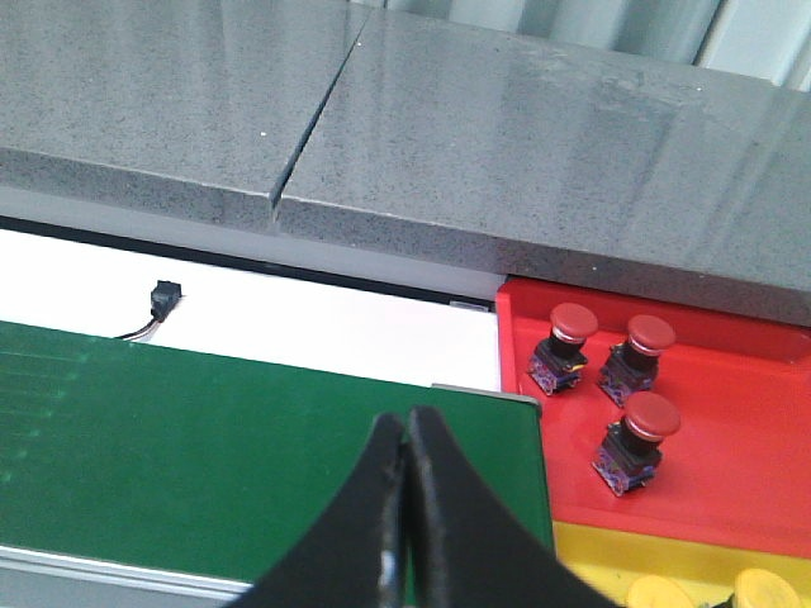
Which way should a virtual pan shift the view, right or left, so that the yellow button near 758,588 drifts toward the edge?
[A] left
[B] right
A

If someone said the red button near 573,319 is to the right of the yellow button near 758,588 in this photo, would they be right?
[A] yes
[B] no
B

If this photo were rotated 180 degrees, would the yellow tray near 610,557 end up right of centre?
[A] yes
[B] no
B

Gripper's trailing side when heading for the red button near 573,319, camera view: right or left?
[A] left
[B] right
A

